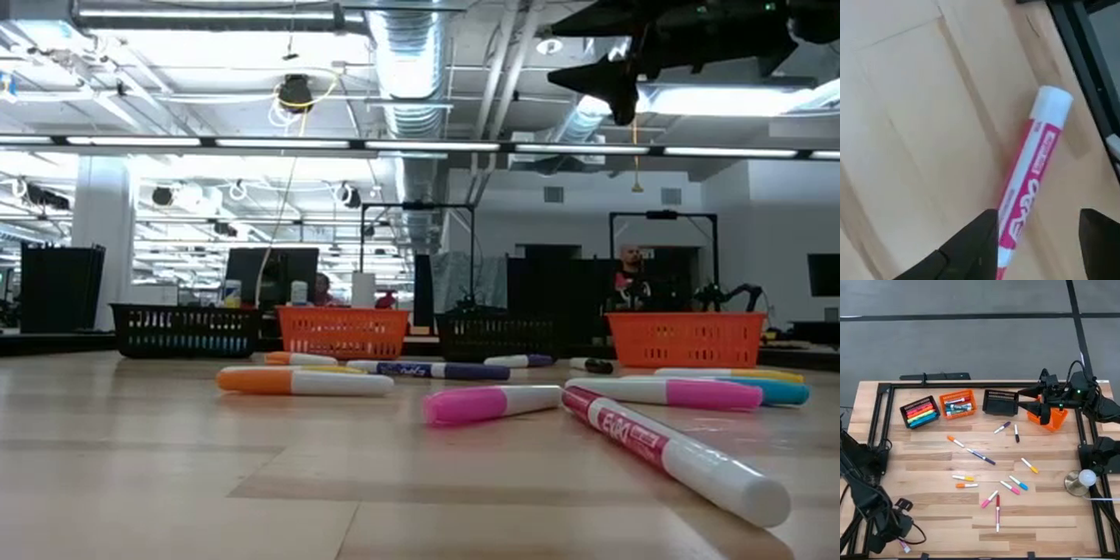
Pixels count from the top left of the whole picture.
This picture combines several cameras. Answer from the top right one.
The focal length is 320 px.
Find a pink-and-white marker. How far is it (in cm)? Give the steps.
Location: (1028, 190)
Edge pixels: (1004, 189), (1034, 200)
Size in pixels = √((1034 − 1004)² + (200 − 189)²) = 32 px
Actual size ≈ 1.6 cm
Depth = focal length × actual size / size in pixels = 320 × 1.6 / 32 = 16.0 cm
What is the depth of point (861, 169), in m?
0.143
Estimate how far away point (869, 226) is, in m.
0.146
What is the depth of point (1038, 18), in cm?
16.4
